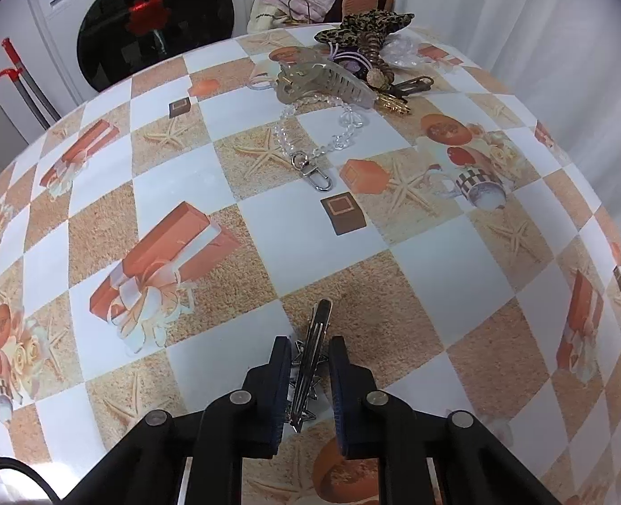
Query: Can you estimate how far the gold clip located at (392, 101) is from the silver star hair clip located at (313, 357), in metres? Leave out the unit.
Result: 0.211
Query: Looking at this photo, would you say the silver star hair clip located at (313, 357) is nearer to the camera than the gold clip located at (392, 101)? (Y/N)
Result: Y
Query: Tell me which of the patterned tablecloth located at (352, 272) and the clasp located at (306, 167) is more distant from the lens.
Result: clasp
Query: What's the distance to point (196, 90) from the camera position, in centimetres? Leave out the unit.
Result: 21.1
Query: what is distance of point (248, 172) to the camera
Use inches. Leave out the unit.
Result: 6.7
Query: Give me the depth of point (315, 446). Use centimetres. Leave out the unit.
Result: 10.5
